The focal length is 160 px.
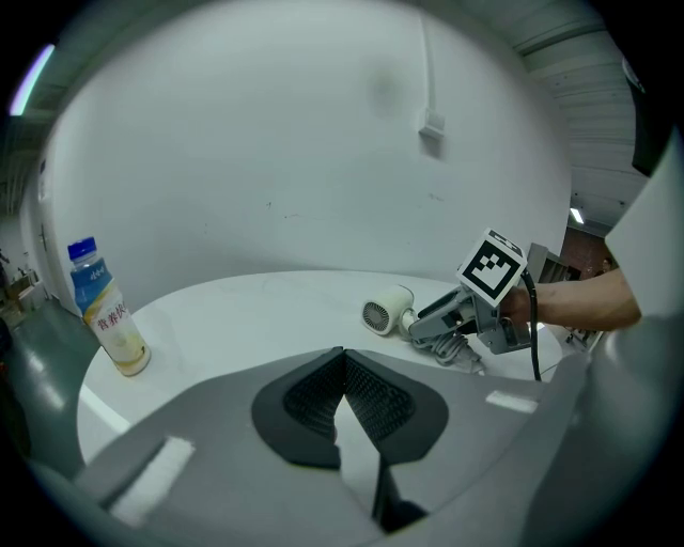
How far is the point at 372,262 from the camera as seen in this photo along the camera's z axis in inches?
24.02

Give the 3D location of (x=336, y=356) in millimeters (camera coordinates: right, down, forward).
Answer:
(-4, 54, 94)

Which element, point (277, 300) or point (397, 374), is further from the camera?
point (277, 300)

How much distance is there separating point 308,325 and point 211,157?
630 mm

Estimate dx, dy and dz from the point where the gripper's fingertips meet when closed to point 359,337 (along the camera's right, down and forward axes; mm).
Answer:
(25, 75, 186)

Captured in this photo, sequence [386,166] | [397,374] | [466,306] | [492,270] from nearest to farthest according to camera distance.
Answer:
[397,374] → [492,270] → [466,306] → [386,166]

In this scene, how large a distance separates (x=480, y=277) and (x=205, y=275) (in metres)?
0.796

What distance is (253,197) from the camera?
46.7cm

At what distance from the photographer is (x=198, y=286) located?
365 millimetres

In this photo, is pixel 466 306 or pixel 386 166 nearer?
pixel 466 306

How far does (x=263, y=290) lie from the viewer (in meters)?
0.410

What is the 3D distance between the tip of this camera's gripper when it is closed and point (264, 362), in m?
0.187

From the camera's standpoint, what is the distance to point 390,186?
521 mm

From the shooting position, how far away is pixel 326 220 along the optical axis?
20.96 inches

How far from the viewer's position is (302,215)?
51.5 centimetres

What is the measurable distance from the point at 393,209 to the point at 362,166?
0.190 m

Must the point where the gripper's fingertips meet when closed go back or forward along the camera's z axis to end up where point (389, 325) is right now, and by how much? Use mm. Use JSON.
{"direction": "forward", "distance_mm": 177}

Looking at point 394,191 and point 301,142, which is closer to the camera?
point 301,142

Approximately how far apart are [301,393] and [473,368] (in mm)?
323

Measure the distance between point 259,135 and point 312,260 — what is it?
47.0cm

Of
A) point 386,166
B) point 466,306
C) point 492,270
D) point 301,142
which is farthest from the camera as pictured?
point 386,166

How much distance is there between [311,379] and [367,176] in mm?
580

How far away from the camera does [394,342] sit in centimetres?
28.8

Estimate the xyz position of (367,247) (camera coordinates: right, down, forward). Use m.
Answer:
(0.092, -0.088, 0.586)

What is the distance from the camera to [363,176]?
1.635ft

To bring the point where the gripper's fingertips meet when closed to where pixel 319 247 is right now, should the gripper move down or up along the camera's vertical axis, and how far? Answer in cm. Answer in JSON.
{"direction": "up", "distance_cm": 13.7}

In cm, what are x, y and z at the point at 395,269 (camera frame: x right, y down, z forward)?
(21.9, -0.5, 63.6)
